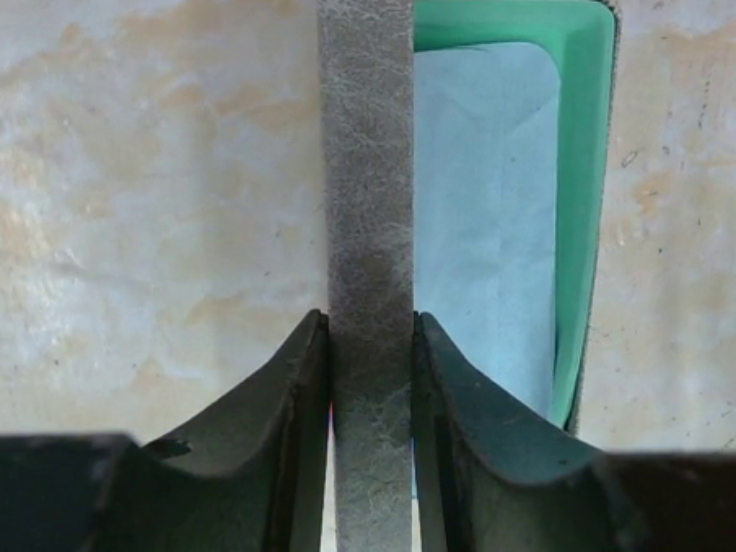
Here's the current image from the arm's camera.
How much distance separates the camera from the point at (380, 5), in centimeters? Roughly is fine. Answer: It's 11 cm away.
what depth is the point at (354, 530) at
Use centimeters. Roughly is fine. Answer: Somewhere near 14 cm.
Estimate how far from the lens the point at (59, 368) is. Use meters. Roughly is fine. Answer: 0.22 m from the camera.
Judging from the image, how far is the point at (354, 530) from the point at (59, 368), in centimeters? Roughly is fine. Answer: Approximately 13 cm.
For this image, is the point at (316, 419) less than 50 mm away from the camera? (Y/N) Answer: N
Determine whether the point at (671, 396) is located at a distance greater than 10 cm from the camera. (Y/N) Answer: Y
